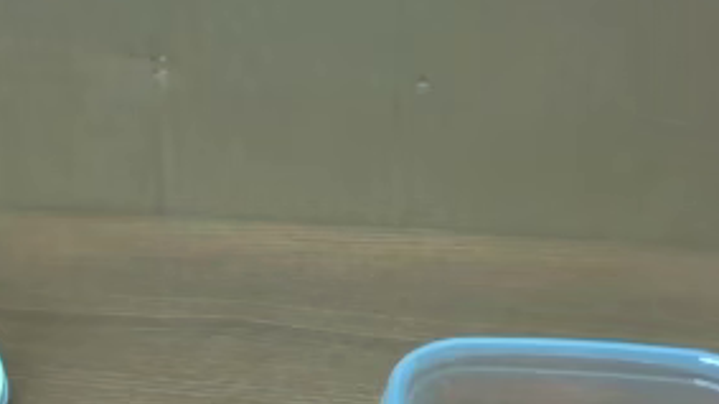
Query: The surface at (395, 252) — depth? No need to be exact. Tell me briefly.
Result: 596 mm from the camera.
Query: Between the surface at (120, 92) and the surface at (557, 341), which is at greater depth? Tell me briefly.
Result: The farther one is the surface at (120, 92).
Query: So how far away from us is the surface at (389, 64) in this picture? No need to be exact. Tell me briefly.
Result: Maybe 594 mm.
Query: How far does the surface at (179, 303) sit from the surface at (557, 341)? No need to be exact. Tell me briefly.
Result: They're about 256 mm apart.
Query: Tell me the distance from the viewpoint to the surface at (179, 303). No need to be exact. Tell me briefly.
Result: Around 514 mm.
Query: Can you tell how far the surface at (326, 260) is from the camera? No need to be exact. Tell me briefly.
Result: 582 mm, roughly.
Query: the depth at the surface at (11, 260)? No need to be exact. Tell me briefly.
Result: I'd estimate 560 mm.
